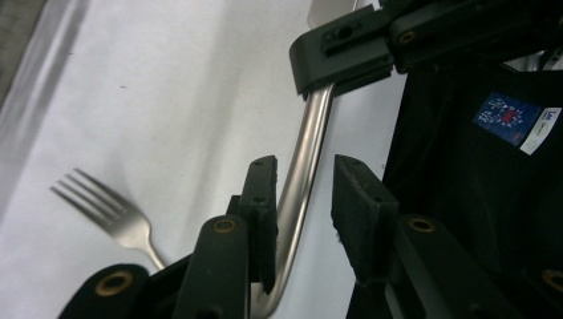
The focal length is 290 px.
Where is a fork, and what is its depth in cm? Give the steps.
Position in the image: (109, 213)
Opposite edges: (66, 176), (152, 244)
Apparent size = sqrt((152 - 66)^2 + (244 - 176)^2) = 110 px
Actual size ≈ 7.1 cm
Distance from the camera = focal length * actual size / apparent size = 290 * 7.1 / 110 = 18.7 cm
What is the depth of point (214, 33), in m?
0.210
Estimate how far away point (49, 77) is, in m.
0.189
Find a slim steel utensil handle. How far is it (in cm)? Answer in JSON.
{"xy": [314, 133], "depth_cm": 8.9}
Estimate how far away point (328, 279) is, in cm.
21.1
